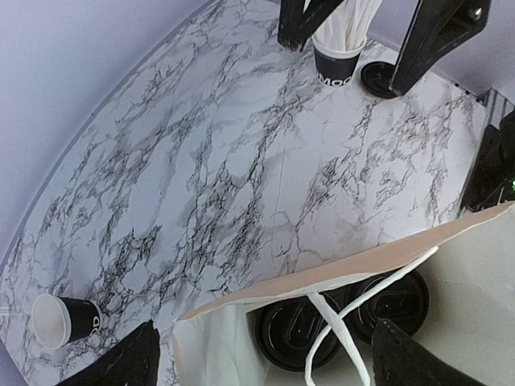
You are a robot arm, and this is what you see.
**I need to point straight at the black coffee cup at (63, 321). How much left/right, how much up/down, in cm?**
left: 29.1 cm and down: 19.7 cm

**I'm aiming for the black lid at (288, 326): left or right from here?**
right

**up or down in the cam view to aim at the brown paper bag at (467, 330)**
down

**Robot self-check: advance 3.2 cm in gripper direction; still short of the brown paper bag at (467, 330)?**
yes

**What depth would a depth sensor at the camera report for the black coffee cup at (63, 321), in cm?**
29.4 cm

**How far must the end effector move forward until its tips are level with the black lid at (288, 326), in cm?**
10.0 cm

